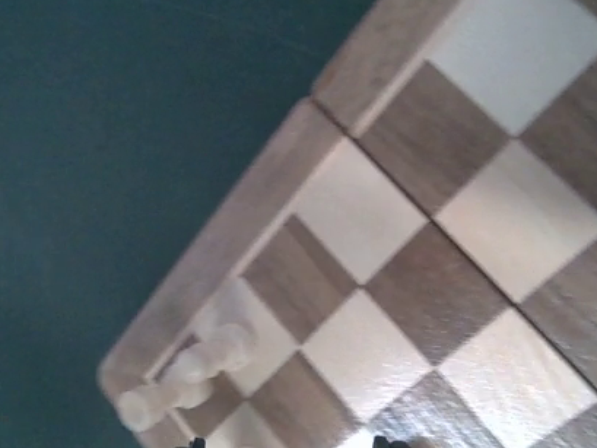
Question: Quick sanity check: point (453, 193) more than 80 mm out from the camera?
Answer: yes

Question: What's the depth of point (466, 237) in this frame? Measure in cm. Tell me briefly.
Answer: Point (466, 237) sits 15.1 cm from the camera.

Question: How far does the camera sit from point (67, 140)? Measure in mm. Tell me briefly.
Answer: In camera coordinates, point (67, 140) has a depth of 255 mm.

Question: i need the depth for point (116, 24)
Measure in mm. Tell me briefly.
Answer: Point (116, 24) appears at a camera distance of 235 mm.

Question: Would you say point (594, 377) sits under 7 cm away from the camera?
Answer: no

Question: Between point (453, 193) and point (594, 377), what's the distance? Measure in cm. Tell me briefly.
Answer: Measured in 3D, the distance from point (453, 193) to point (594, 377) is 5.7 cm.

